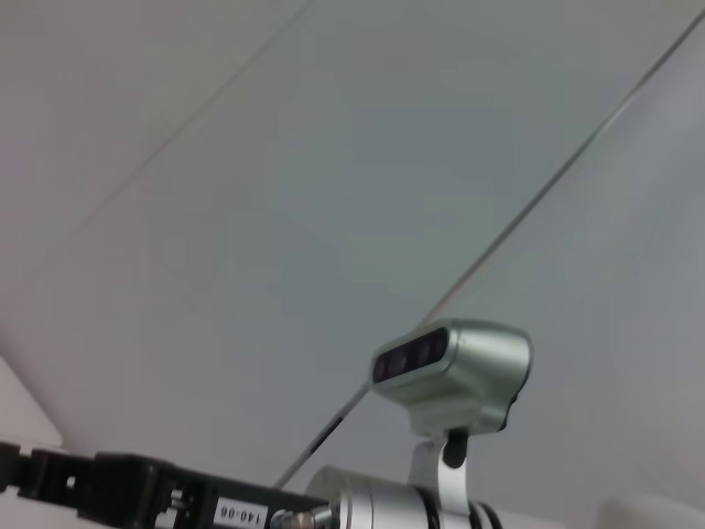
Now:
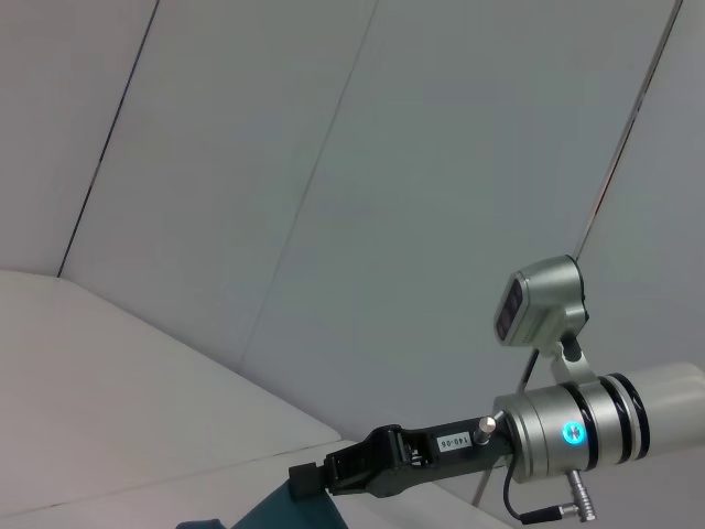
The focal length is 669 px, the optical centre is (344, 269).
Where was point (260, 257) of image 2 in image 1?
[65, 194]
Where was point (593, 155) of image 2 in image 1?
[478, 217]
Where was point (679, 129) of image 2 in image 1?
[577, 222]
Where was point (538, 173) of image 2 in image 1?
[413, 215]
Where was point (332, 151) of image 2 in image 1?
[202, 109]
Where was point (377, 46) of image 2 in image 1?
[298, 20]
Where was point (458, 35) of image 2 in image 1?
[387, 42]
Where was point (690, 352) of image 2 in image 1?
[503, 476]
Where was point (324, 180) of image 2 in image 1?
[179, 136]
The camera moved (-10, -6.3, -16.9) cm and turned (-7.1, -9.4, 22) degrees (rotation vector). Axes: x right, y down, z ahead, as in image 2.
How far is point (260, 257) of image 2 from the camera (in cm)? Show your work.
In image 1: (65, 194)
Lens distortion: small
Corrected for the turn = (65, 194) rotated by (7.1, 9.4, -22) degrees = (159, 203)
Shift in x = 159 - 260 = -101 px
Pixels from centre = 159 - 344 = -185 px
Depth = (focal length · move right - pixels from centre · move ahead) / shift = (669 · (-10) - (-185) · (-16.9)) / (-101) = (-6690 - 3126.5) / (-101) = -9816.5 / (-101) = 97.2 cm
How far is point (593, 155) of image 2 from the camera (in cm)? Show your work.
In image 1: (478, 217)
Lens distortion: small
Corrected for the turn = (478, 217) rotated by (7.1, 9.4, -22) degrees = (551, 58)
Shift in y = 58 - 155 = -97 px
Pixels from centre = 58 - 269 = -211 px
Depth = (focal length · move down - pixels from centre · move ahead) / shift = (669 · (-6.3) - (-211) · (-16.9)) / (-97) = (-4214.7 - 3565.9) / (-97) = -7780.6 / (-97) = 80.2 cm
